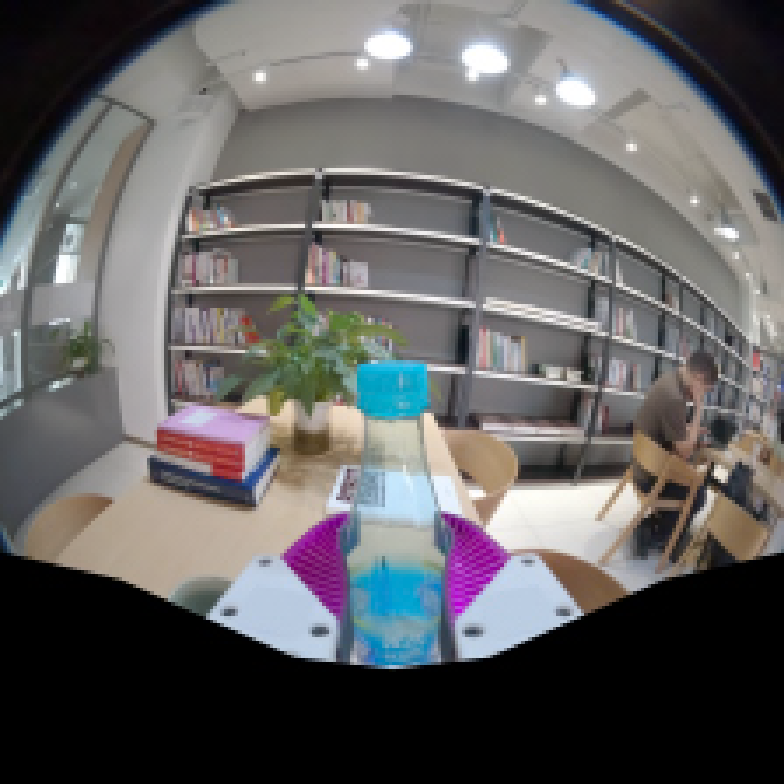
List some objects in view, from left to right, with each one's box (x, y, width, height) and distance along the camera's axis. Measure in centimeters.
hardcover book: [147, 448, 133, 60]; 46.5 cm
hardcover book: [158, 406, 112, 46]; 49.8 cm
green cup: [168, 578, 63, 38]; 19.8 cm
green potted plant: [217, 294, 189, 161]; 54.7 cm
white book: [326, 466, 136, 52]; 52.2 cm
white book: [346, 259, 22, 28]; 187.1 cm
wooden chair: [441, 430, 77, 95]; 99.0 cm
wooden chair: [511, 550, 115, 62]; 35.1 cm

